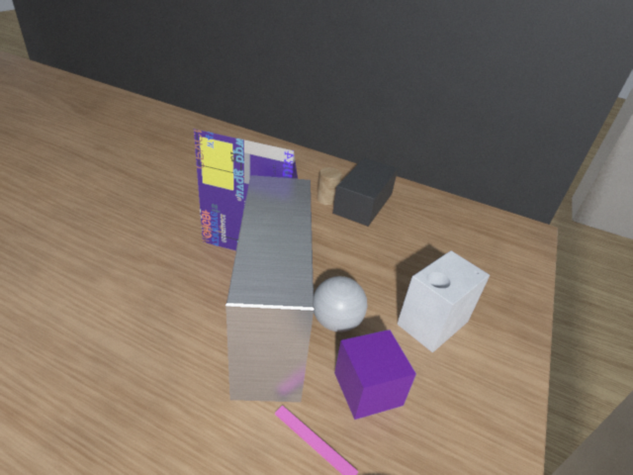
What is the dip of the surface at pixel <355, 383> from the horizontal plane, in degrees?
89°
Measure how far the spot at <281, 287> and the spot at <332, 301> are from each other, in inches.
4.3 inches
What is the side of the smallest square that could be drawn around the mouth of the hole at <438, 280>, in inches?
0.9 inches
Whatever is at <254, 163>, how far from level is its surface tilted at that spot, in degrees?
90°
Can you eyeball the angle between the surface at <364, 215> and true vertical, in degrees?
1°
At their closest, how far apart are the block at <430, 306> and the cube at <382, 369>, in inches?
2.1 inches
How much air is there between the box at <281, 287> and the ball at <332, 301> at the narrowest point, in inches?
0.4 inches
